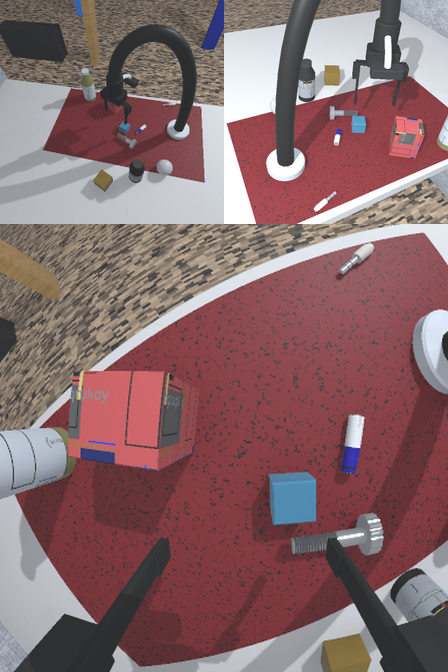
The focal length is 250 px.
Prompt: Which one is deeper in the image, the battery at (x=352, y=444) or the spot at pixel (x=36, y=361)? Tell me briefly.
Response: The spot at pixel (x=36, y=361) is more distant.

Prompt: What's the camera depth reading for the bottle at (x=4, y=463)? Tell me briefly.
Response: About 143 mm.

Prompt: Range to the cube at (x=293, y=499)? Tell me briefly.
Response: About 184 mm from the camera.

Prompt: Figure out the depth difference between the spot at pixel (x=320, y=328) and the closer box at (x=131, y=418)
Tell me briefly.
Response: That's about 65 mm.

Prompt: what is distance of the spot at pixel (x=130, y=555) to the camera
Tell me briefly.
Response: Estimated at 244 mm.

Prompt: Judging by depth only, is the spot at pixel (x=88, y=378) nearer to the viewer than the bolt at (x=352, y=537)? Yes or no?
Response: Yes.

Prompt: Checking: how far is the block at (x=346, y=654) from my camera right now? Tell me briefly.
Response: I'd estimate 199 mm.

